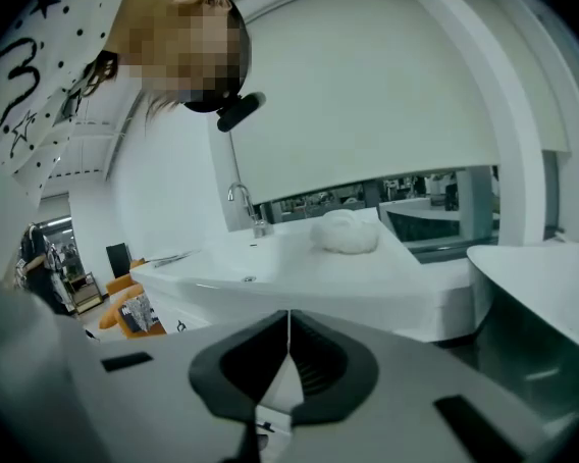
Prompt: Work out how far the point at (420, 258) is from the point at (330, 235).
(A) 224 mm
(B) 794 mm
(C) 342 mm
(D) 521 mm
Response: B

Prompt: Work out how far the point at (171, 219) is from the point at (267, 162).
(A) 3173 mm
(B) 5814 mm
(C) 1731 mm
(D) 945 mm
Response: D

Prompt: Work out how far the point at (164, 325) is from the point at (175, 295).
(A) 1012 mm
(B) 553 mm
Response: B

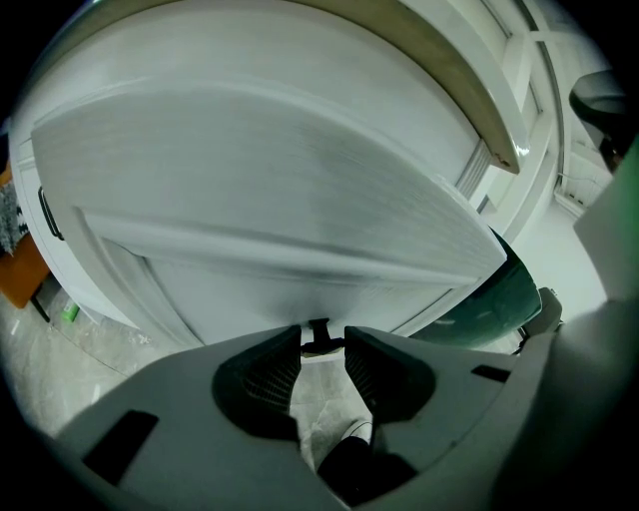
Prompt: Work out how far the point at (303, 391) is from the point at (319, 392).
(A) 34 mm
(B) 65 mm
Response: B

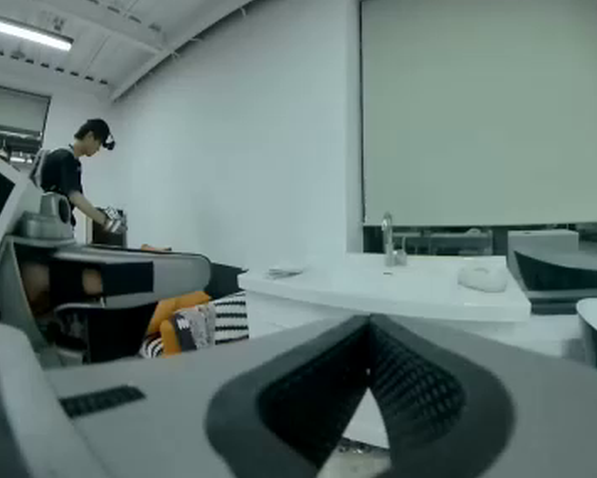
Prompt: Work out how far the point at (163, 224) is from the point at (353, 270).
(A) 3926 mm
(B) 1033 mm
(C) 2014 mm
(D) 530 mm
Response: C

